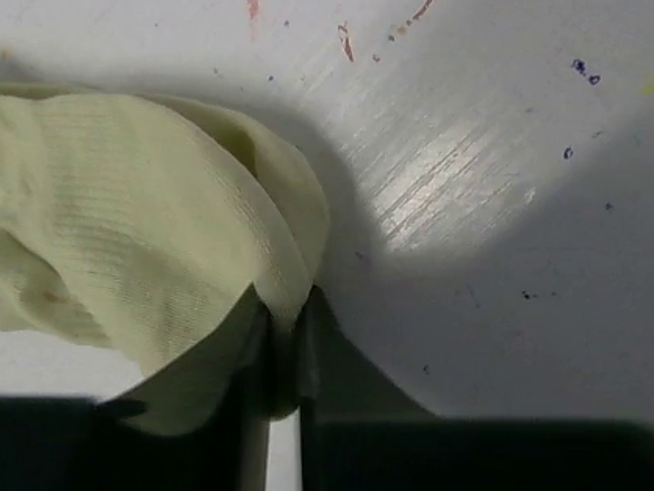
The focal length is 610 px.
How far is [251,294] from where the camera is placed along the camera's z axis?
5.22 inches

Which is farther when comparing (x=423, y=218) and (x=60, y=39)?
(x=60, y=39)

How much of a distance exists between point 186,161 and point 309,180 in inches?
1.14

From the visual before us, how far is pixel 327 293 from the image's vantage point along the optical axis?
0.501 ft

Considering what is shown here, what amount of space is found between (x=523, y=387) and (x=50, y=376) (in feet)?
0.50

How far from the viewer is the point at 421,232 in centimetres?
14.0

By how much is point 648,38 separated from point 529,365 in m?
0.07

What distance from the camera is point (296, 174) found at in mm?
141

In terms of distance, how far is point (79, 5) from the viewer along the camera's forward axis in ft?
0.57

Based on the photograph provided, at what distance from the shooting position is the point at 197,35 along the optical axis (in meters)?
0.16

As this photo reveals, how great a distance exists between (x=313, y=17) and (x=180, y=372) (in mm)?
92

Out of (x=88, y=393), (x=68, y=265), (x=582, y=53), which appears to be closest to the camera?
(x=582, y=53)

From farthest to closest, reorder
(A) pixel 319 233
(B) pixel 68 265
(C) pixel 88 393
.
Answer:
(C) pixel 88 393
(B) pixel 68 265
(A) pixel 319 233

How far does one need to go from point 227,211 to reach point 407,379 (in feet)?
0.19

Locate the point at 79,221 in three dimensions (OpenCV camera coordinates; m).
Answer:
(-0.068, -0.007, 0.165)

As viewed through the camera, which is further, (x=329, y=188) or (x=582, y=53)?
(x=329, y=188)

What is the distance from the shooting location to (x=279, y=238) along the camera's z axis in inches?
5.39

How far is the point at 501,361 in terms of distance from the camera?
0.14 meters

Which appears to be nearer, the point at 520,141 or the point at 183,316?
the point at 520,141

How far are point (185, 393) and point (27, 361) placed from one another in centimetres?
15.2

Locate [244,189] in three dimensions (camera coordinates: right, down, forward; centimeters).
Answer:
(-1.8, -1.2, 13.7)

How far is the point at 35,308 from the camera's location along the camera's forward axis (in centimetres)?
17.2

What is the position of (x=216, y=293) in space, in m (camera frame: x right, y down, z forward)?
(-0.027, 0.012, 0.152)
